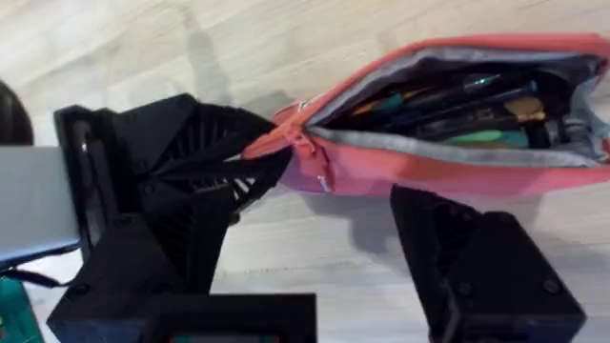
Camera-to-pouch at (x=448, y=176) range? -> Around 21.2 cm
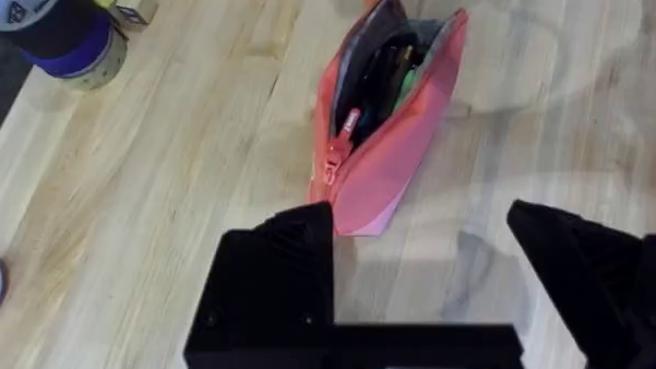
Camera-to-surface at (x=541, y=338) range? -> Around 33.9 cm
